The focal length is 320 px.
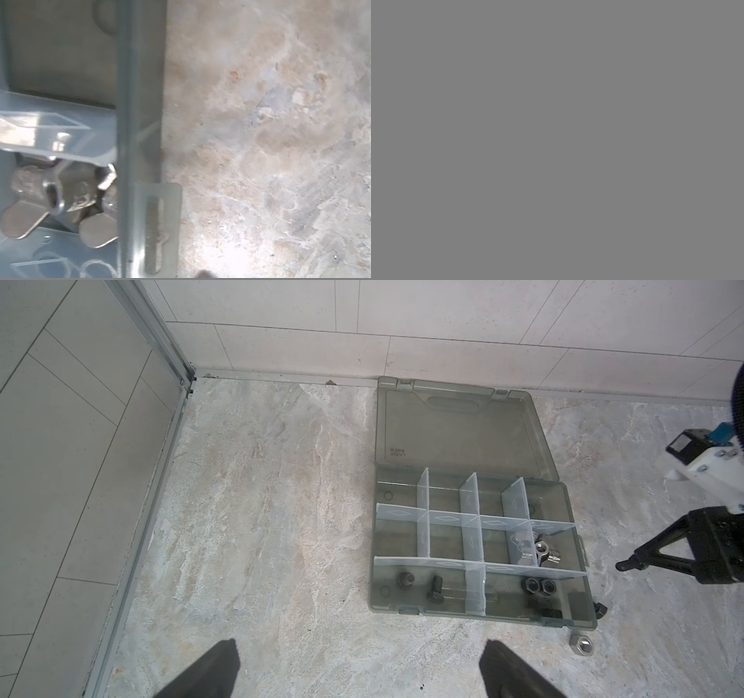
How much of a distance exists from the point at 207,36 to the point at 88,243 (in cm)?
10.6

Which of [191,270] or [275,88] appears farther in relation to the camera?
[191,270]

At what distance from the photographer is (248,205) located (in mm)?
160

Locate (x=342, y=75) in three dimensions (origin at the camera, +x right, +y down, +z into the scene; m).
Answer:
(0.069, -0.026, 0.133)

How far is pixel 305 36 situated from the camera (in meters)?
0.134

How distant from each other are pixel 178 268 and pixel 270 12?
13.2cm

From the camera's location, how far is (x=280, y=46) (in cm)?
13.8

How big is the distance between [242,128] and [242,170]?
0.020 meters

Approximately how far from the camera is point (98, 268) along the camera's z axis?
159 millimetres

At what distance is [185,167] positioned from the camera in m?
0.164

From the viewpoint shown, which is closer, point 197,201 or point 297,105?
point 297,105

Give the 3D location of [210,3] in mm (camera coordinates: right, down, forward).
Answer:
(12, -52, 142)

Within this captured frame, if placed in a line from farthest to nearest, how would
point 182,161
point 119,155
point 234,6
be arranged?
point 182,161
point 234,6
point 119,155

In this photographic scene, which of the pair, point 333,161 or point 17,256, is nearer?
point 333,161

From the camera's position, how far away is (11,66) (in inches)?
6.72

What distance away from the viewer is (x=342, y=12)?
0.127m

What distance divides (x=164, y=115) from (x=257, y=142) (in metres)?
0.045

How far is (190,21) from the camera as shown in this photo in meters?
0.146

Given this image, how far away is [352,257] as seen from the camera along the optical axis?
0.151 metres

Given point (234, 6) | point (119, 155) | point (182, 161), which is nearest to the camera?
point (119, 155)

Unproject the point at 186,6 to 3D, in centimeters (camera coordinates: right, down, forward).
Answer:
(0.2, -5.1, 14.5)
